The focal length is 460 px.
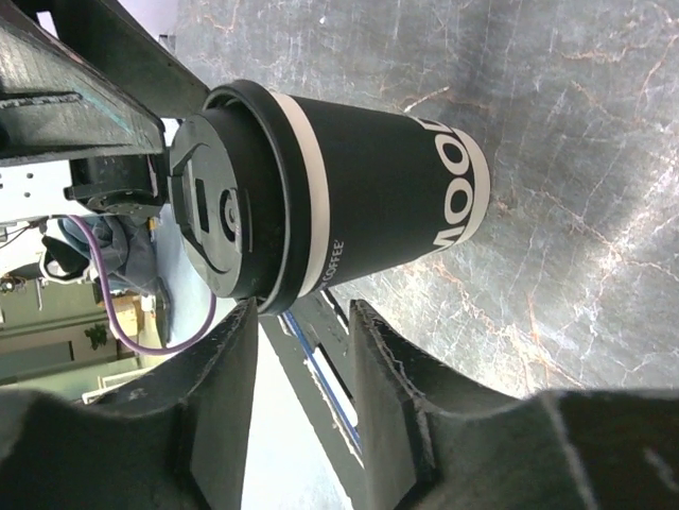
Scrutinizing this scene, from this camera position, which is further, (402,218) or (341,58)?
(341,58)

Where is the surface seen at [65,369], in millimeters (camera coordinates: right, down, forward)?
(-3163, 1315, 5042)

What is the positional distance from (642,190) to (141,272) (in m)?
0.84

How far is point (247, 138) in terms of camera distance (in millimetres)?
148

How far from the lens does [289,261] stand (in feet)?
0.49

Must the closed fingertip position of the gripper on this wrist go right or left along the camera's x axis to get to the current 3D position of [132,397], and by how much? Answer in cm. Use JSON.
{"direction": "left", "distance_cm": 2.0}

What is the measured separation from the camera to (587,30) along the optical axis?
172 mm

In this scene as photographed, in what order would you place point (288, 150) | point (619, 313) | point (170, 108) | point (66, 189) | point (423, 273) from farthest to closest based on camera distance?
1. point (66, 189)
2. point (423, 273)
3. point (170, 108)
4. point (619, 313)
5. point (288, 150)

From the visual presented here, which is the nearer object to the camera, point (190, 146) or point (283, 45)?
point (190, 146)

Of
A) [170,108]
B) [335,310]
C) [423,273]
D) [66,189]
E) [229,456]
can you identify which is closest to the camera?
[229,456]

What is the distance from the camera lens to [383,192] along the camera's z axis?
17.0 cm

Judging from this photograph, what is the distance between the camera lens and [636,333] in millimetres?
171

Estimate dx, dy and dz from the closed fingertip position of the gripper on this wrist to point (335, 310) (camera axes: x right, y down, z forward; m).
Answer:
(0.009, 0.024, 0.196)

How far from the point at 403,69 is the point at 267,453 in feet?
1.36

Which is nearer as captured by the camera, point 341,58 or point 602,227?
point 602,227

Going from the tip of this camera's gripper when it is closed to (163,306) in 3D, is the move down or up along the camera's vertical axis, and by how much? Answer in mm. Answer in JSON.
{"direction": "down", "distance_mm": 80}

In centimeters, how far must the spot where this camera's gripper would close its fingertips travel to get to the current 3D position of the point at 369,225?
4.0

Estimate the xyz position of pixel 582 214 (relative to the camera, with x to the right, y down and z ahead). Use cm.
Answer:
(9.3, -1.6, 18.2)

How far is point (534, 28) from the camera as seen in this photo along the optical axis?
0.618ft

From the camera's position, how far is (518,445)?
40 mm

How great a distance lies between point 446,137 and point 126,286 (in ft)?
2.72

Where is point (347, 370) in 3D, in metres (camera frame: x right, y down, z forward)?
(0.005, 0.085, 0.340)

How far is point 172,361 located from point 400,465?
5.0 cm

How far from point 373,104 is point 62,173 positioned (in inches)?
12.42

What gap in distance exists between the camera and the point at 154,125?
0.18 m

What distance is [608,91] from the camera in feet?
0.55

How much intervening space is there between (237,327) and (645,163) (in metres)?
0.15
